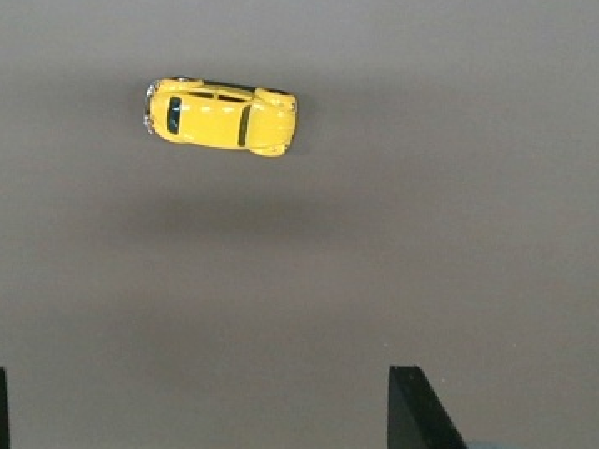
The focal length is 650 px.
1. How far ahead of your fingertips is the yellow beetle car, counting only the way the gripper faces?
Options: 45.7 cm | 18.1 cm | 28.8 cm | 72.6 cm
28.8 cm
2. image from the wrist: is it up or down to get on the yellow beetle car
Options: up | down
up
